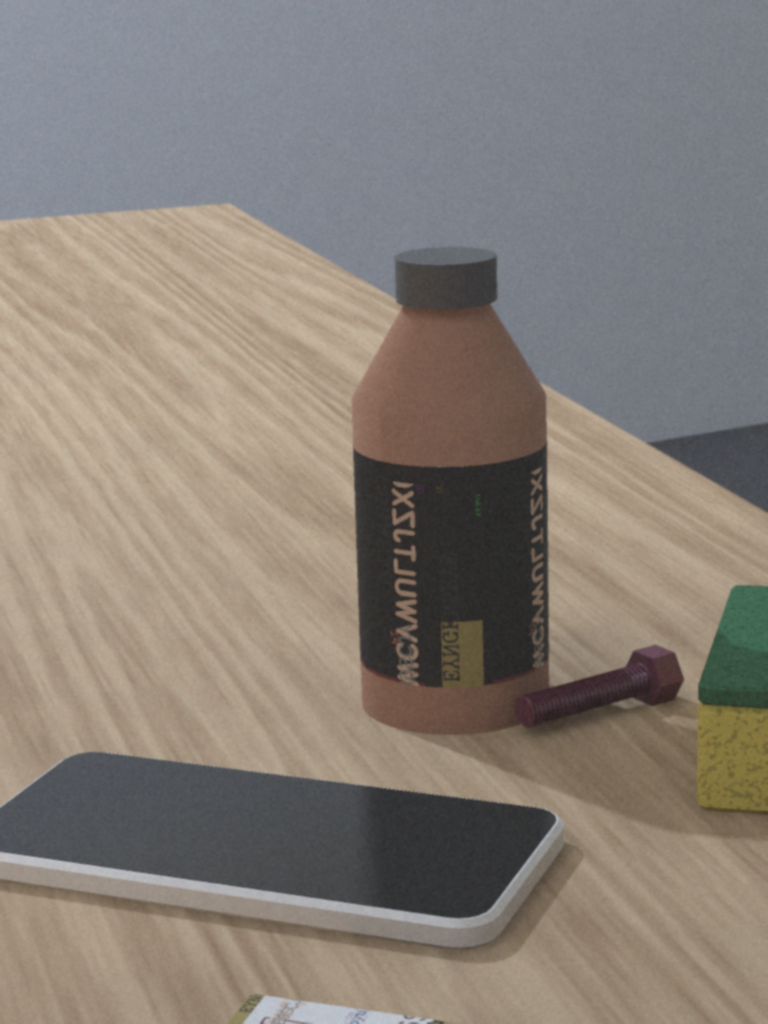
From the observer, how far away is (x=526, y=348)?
448.0 cm

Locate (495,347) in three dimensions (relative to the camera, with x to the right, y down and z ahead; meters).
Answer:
(0.032, -0.048, 0.664)

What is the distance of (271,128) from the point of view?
4.120m

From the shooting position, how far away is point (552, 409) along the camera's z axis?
3.499 ft

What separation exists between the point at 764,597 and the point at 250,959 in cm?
21.3

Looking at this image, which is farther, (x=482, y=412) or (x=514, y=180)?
(x=514, y=180)

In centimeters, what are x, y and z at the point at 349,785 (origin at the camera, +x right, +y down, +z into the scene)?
(-0.9, 7.5, 62.5)

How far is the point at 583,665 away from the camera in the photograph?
0.734 m

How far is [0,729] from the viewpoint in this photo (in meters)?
0.696

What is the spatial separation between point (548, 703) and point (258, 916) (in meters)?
0.143

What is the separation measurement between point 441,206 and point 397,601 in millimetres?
3695

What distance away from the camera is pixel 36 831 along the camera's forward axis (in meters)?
0.602

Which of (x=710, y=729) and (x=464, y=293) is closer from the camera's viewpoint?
(x=710, y=729)

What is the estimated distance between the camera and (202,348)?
1.220m

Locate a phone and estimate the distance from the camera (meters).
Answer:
(279, 848), 0.587 meters

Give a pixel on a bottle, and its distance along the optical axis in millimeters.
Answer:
(450, 506), 660 millimeters

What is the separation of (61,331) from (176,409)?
0.689ft

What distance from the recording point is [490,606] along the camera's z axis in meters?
0.671

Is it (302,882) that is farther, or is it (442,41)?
(442,41)
